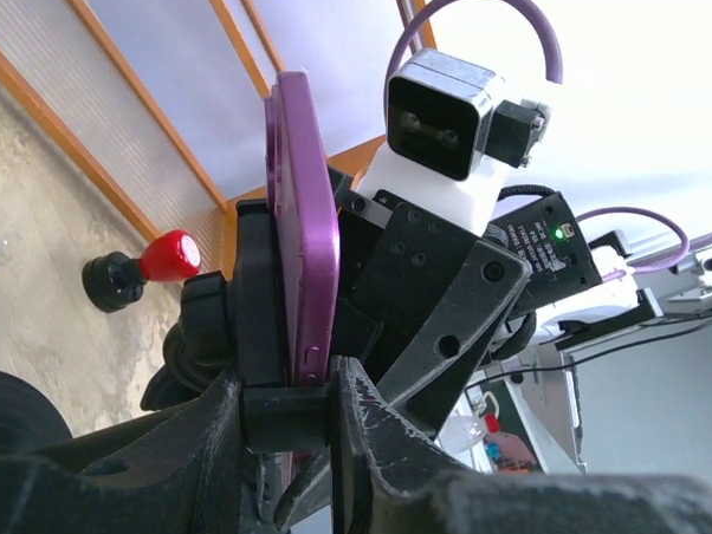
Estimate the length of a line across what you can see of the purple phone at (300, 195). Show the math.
Real size ≈ 7.3 cm
Opposite edges: (285, 72), (324, 381)
Size in pixels = √((324 - 285)² + (381 - 72)²) = 311 px
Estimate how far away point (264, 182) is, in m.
0.660
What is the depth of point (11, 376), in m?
0.252
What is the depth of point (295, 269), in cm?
10.7
